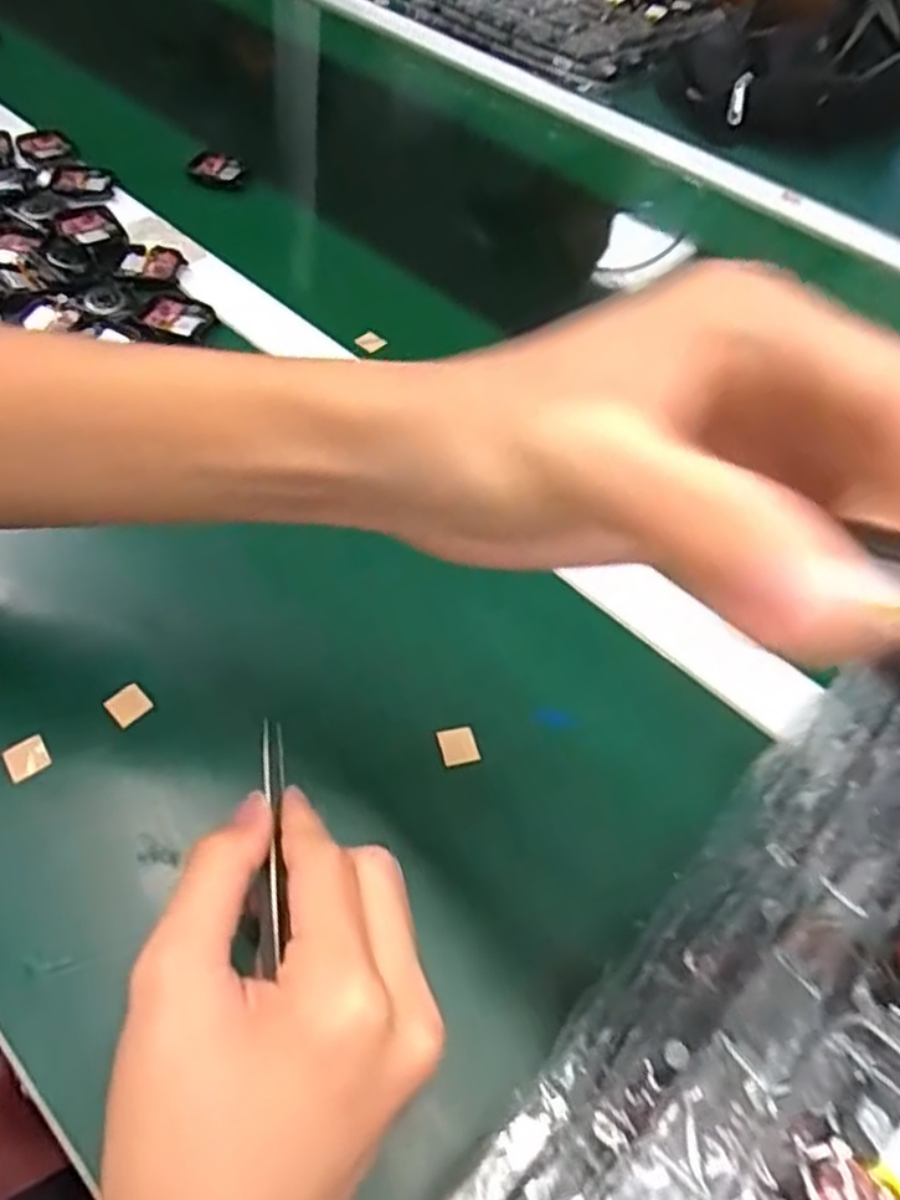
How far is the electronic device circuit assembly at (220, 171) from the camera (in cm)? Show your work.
Endpoints: (187, 163), (247, 178)
Actual span ≈ 4.9 cm
Apparent span = √((247 - 187)² + (178 - 163)²) = 62 px
Focal length ≈ 850 px
Depth = focal length · actual span / apparent span = 850 · 4.9 / 62 = 67.2 cm
